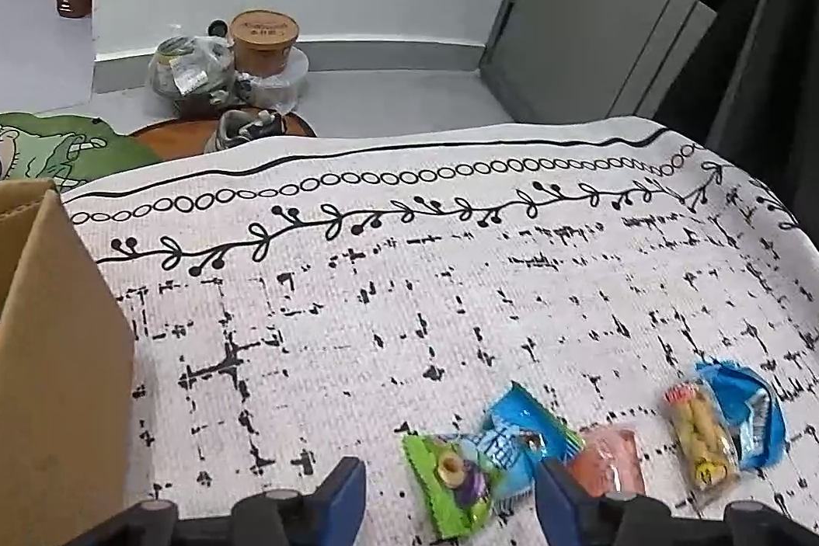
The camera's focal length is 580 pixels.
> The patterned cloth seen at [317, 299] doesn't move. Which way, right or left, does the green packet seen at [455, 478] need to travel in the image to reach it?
left
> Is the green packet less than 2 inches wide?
yes
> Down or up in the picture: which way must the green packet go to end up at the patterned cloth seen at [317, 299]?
up
